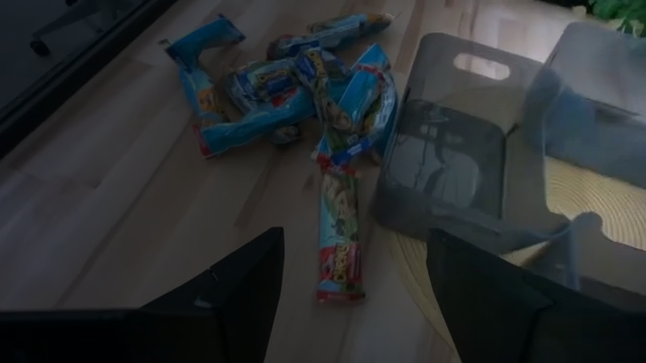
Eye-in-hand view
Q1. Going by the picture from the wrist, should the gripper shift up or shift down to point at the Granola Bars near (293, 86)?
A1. Up

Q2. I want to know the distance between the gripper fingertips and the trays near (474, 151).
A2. Around 292 mm

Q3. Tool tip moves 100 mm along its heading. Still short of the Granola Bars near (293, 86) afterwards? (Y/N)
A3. Y

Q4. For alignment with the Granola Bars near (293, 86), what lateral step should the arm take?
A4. 44 mm left

